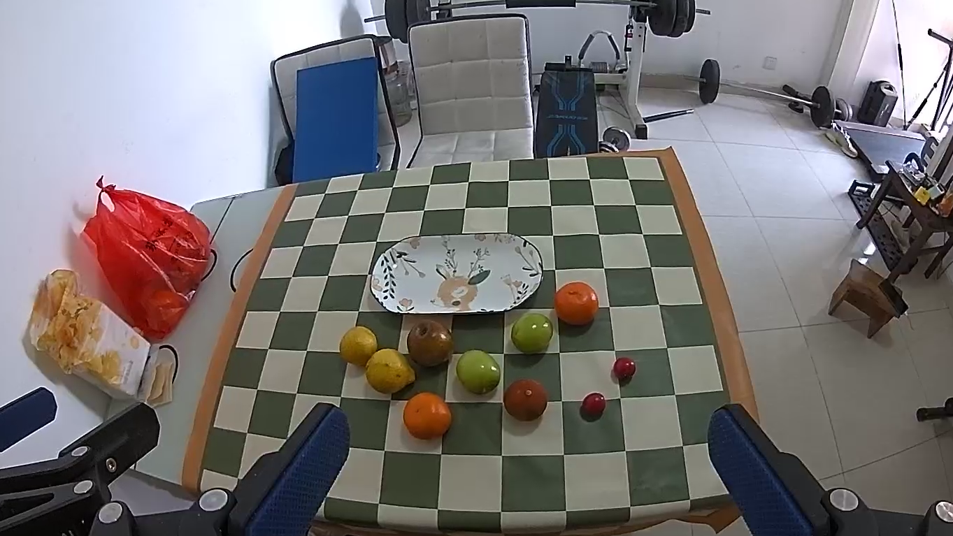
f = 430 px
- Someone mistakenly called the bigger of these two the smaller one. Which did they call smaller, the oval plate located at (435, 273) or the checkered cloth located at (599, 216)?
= the checkered cloth
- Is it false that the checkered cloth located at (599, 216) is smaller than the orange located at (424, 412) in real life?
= yes
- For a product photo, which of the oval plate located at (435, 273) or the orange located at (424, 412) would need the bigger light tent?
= the oval plate
